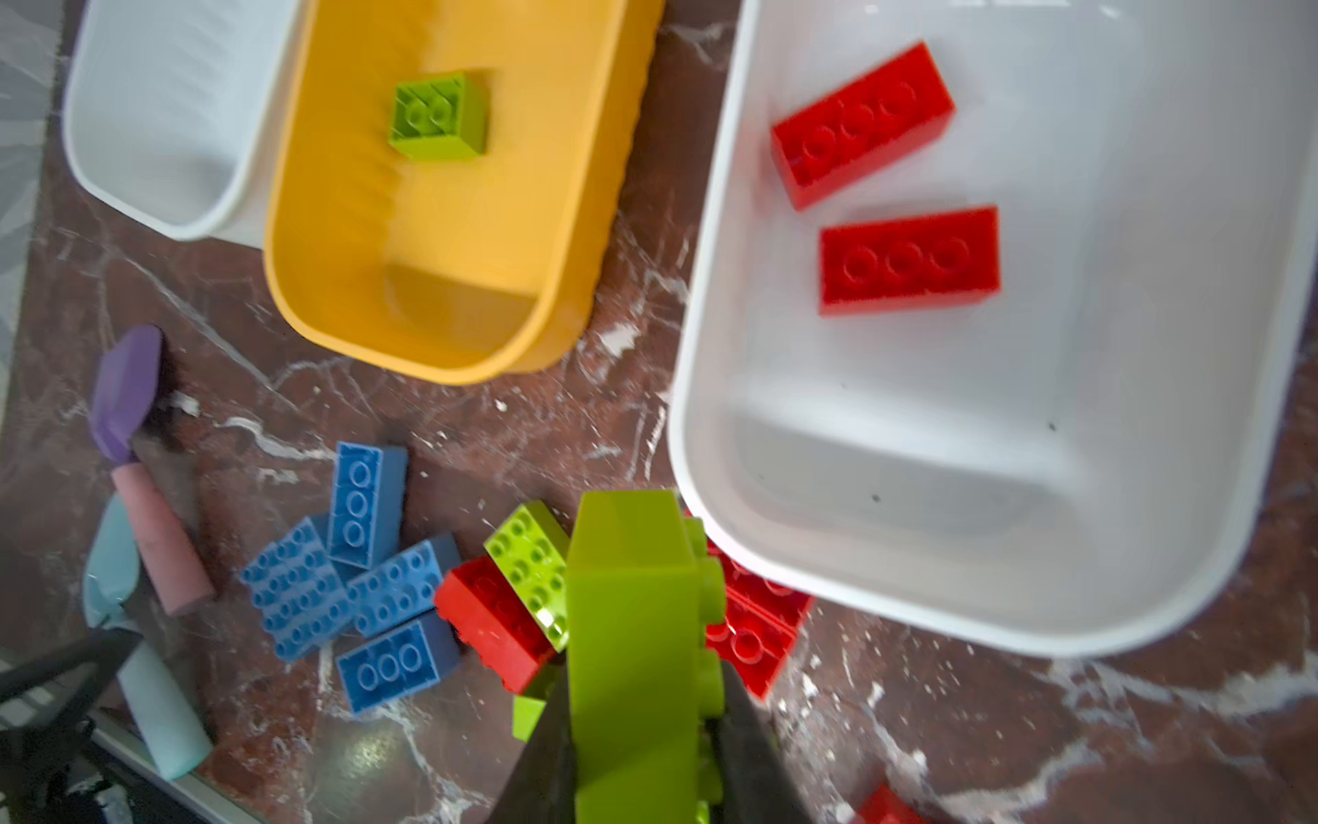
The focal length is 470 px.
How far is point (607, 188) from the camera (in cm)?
21.5
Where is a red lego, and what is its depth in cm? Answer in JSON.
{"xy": [862, 127], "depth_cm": 19.1}
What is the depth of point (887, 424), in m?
0.205
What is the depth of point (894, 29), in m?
0.203
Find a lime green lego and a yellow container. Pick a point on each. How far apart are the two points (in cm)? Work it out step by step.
Lime green lego: pixel (441, 107), depth ≈ 25.2 cm
Yellow container: pixel (432, 267), depth ≈ 27.4 cm
Difference in the image plane ≈ 7.6 cm
Depth difference = 27.4 − 25.2 = 2.2 cm
Straight-line distance = √(difference in the image plane² + depth difference²) = √(7.6² + 2.2²) = 7.9 cm
